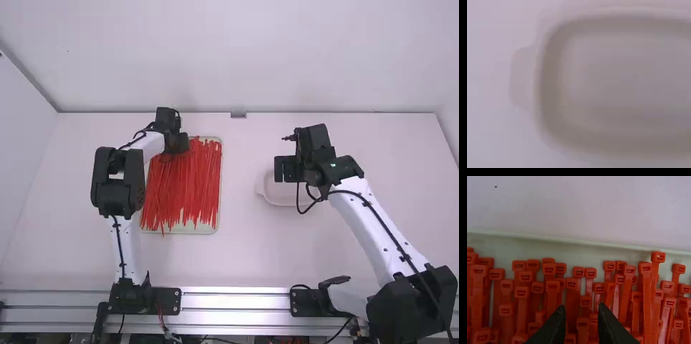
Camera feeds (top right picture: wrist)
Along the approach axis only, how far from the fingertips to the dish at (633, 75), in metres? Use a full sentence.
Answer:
For the fingertips to be even with the dish at (633, 75), the arm must advance 0.178 metres.
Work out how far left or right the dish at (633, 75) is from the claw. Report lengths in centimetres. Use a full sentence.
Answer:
The side offset from the fingertips to the dish at (633, 75) works out to 4.6 centimetres to the right.
